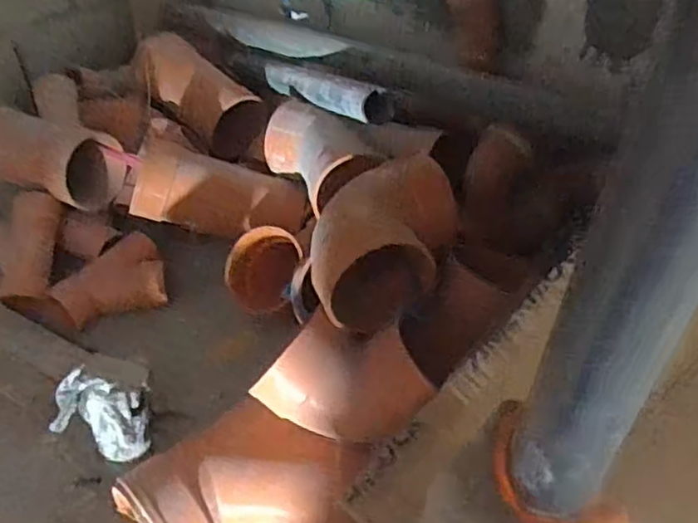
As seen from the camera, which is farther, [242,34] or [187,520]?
[242,34]

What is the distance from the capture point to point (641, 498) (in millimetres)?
572

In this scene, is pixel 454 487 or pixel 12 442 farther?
pixel 12 442

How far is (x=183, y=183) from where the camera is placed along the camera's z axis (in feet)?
3.036

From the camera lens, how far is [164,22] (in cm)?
134.3

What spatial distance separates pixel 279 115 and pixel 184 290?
0.282 metres

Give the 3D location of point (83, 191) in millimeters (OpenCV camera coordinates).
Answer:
(-388, -103, 977)

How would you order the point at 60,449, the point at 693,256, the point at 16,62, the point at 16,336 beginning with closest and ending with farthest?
1. the point at 693,256
2. the point at 60,449
3. the point at 16,336
4. the point at 16,62

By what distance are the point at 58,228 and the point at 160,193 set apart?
0.180 meters

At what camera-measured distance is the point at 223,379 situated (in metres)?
0.867

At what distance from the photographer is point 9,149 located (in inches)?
39.38

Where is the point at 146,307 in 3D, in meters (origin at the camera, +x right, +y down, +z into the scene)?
(-0.280, 0.064, 0.926)

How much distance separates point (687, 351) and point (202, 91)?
796 mm

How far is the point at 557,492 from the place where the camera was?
0.329 m

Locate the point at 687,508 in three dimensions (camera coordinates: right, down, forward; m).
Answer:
(0.287, 0.210, 0.566)

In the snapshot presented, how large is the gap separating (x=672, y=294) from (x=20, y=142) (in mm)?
980

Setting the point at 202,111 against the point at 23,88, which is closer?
the point at 202,111

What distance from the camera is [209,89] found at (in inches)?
41.76

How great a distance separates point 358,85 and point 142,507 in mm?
542

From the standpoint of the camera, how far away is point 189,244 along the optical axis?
0.970 metres

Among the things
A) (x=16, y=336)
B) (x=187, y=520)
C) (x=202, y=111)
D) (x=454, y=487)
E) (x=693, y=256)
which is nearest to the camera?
(x=693, y=256)

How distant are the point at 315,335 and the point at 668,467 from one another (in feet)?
1.078

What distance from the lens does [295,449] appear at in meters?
0.689
